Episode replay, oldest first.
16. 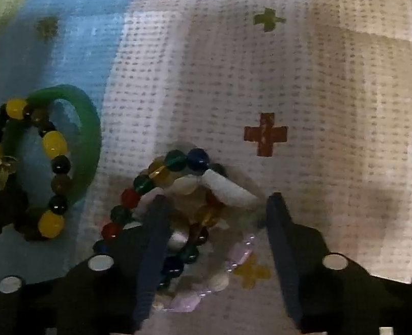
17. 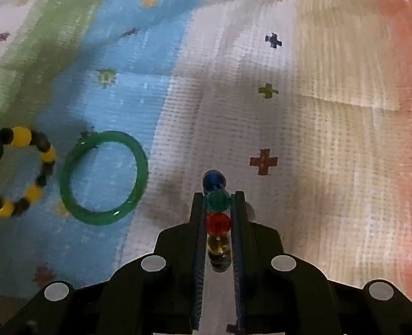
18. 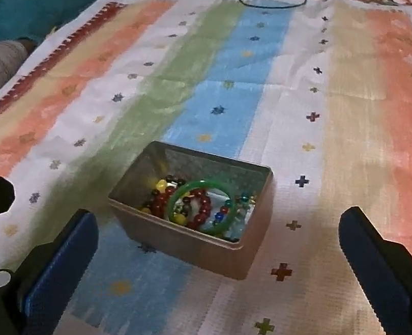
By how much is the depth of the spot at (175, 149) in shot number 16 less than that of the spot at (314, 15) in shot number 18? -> 48.8 cm
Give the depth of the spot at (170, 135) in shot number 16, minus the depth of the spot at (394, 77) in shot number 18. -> -30.1 cm
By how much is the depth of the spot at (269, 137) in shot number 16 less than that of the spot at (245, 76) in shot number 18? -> 37.1 cm
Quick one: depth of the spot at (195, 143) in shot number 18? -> ~42.9 cm
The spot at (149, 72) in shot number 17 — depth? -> ~25.9 cm
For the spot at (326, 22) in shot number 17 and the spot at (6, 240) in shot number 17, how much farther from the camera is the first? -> ~5.4 cm
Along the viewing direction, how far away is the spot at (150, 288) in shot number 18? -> ~28.9 cm
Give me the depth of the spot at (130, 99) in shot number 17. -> ~25.2 cm
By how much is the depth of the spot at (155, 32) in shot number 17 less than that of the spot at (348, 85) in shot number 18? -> 16.9 cm
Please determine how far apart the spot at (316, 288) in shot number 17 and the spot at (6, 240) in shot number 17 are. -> ~23.8 cm
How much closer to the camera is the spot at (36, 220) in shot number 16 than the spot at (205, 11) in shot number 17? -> 13.5 cm
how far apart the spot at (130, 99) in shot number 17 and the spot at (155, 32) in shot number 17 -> ~7.7 cm
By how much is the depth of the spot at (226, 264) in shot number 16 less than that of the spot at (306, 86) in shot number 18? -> 33.5 cm
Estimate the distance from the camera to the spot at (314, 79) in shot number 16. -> ~13.4 cm
